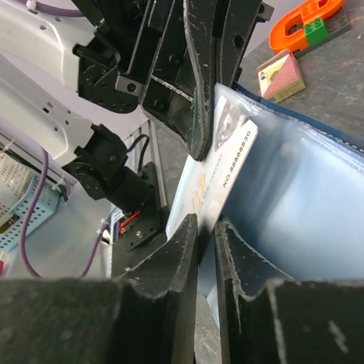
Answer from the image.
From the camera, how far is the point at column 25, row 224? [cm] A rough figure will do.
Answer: ~59 centimetres.
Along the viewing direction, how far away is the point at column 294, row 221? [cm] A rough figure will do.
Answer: ~12 centimetres.
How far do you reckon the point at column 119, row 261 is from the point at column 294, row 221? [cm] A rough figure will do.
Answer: ~42 centimetres.
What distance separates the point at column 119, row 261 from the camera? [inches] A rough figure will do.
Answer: ~20 inches.
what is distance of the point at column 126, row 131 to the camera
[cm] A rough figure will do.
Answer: ~84 centimetres.
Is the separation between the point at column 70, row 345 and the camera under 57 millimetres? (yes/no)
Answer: Yes.
